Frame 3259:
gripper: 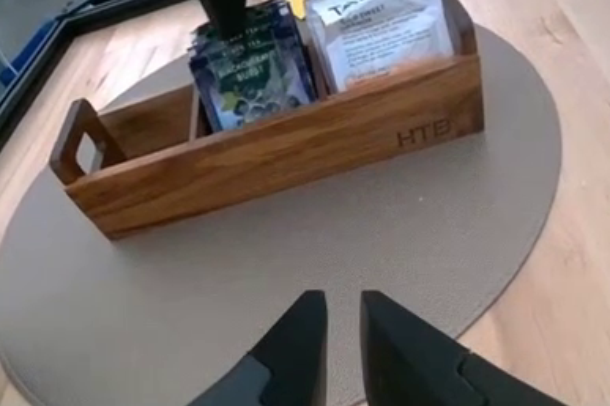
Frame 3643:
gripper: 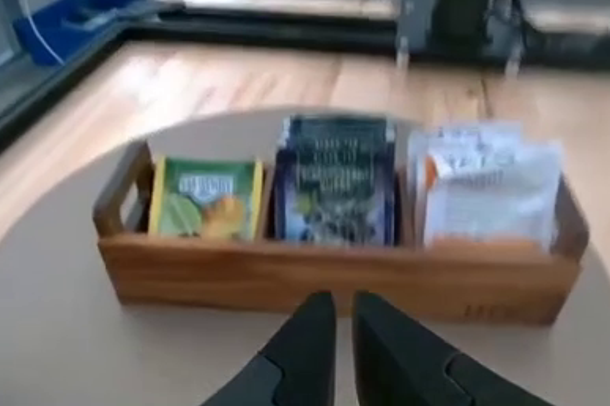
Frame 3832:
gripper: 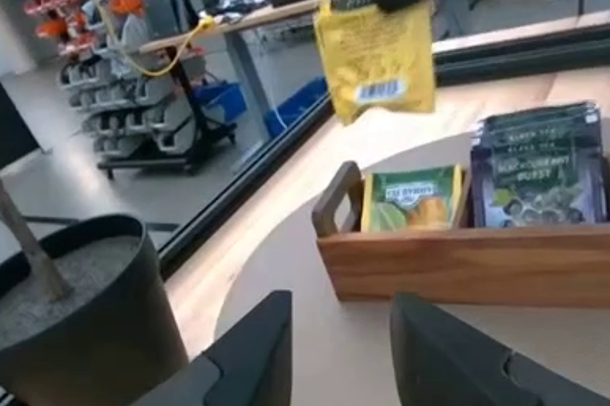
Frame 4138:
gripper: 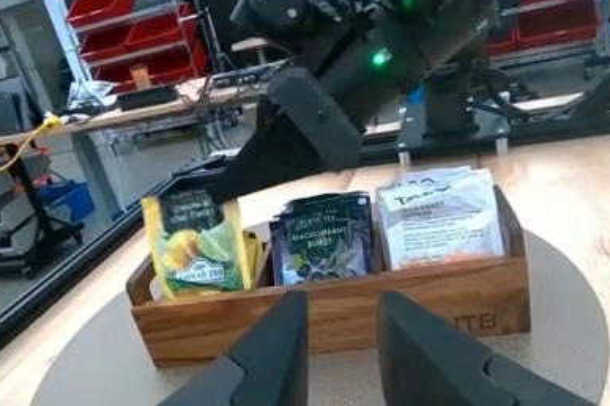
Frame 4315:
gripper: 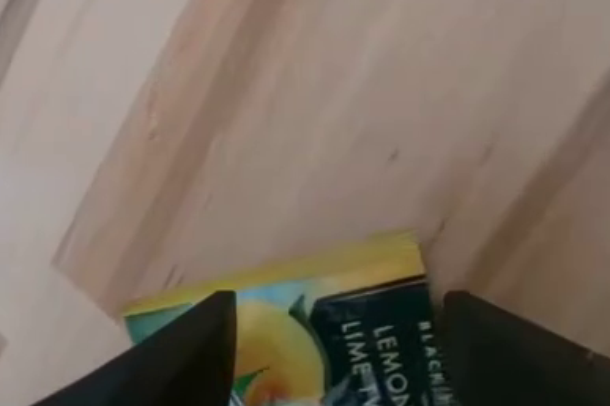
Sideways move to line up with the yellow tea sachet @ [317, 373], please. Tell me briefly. Something like 6mm left.
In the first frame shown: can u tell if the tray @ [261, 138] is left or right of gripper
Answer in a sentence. It's left for the tray @ [261, 138].
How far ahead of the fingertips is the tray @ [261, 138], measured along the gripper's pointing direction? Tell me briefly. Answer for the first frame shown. 184mm from the fingertips.
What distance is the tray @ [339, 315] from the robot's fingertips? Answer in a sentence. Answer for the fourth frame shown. It's 198mm.
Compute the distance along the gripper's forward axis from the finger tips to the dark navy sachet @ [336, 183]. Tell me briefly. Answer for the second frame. About 177mm along the axis.
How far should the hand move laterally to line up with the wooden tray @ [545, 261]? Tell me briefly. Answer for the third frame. 114mm right, roughly.
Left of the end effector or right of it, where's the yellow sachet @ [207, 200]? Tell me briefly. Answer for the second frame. Left, no doubt.
